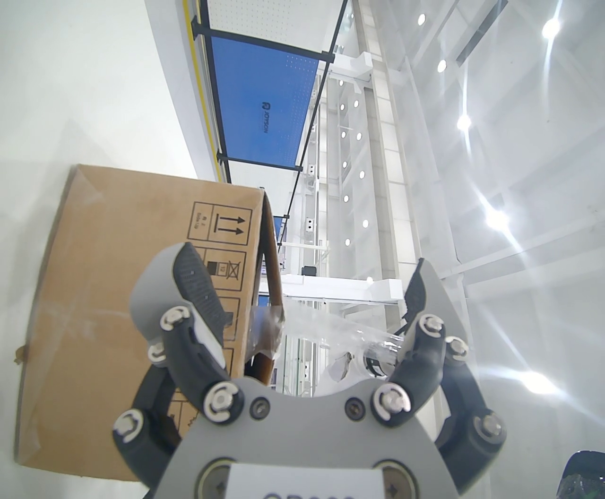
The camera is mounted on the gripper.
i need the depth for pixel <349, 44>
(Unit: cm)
It's about 635.1 cm away.
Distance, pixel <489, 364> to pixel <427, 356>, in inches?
Roughly 192.6 in in a straight line.
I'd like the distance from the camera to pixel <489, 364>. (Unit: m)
Close to 3.528 m.
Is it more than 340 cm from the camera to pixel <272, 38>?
No.
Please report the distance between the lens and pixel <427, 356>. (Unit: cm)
Pixel <427, 356> sits about 7.1 cm away.
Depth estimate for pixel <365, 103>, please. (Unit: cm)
I'd say 670.0 cm.
